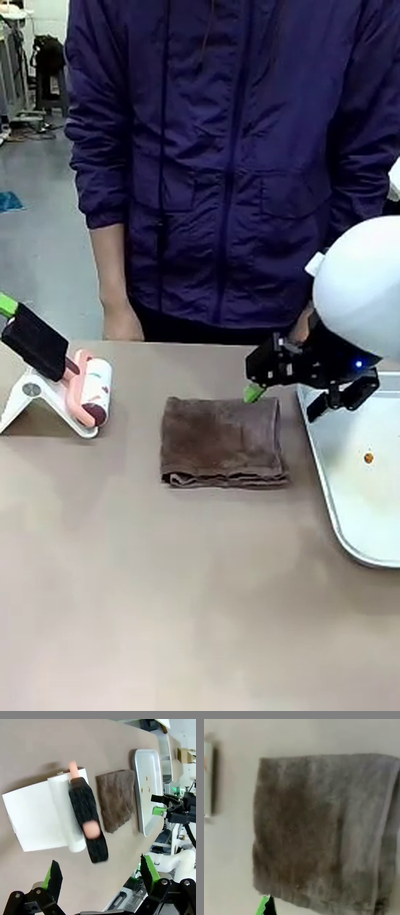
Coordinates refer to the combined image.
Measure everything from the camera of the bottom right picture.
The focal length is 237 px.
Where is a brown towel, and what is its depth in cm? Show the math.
Pixel: (328, 829)
Edge pixels: (313, 910), (337, 754)
Apparent size = sqrt((337 - 313)^2 + (910 - 754)^2) = 158 px
True size ≈ 15.5 cm
Depth = focal length * true size / apparent size = 237 * 15.5 / 158 = 23.2 cm
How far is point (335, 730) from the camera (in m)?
0.222
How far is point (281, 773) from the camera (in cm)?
24.7
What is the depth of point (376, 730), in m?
0.201
